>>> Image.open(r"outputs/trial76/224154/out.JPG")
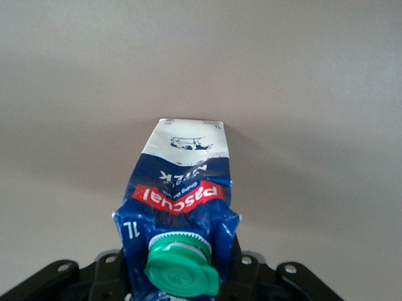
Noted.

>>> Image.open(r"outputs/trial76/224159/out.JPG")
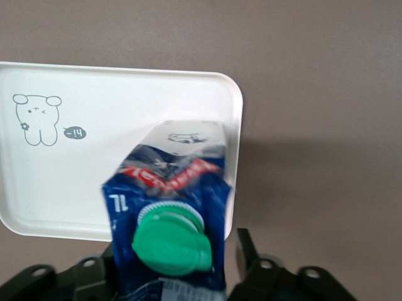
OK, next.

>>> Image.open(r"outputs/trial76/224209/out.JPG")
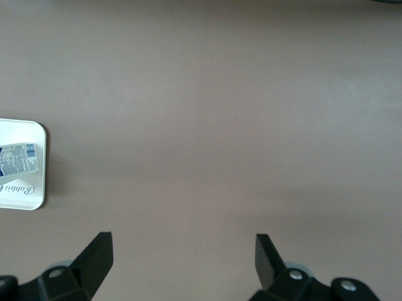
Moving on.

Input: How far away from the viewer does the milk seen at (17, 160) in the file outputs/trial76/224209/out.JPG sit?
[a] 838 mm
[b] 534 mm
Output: b
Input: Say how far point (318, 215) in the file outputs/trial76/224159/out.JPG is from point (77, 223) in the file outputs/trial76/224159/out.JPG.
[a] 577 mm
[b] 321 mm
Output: b
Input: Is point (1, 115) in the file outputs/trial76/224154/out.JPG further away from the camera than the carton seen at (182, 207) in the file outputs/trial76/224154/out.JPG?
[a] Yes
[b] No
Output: a
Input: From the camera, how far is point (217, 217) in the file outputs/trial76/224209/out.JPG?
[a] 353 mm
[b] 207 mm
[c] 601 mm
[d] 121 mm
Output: c
